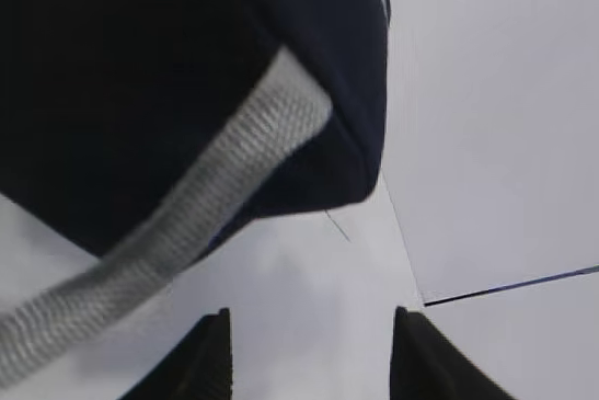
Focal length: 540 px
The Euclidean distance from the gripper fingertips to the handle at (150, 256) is 4.5 cm.
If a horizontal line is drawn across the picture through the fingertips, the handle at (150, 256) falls above it.
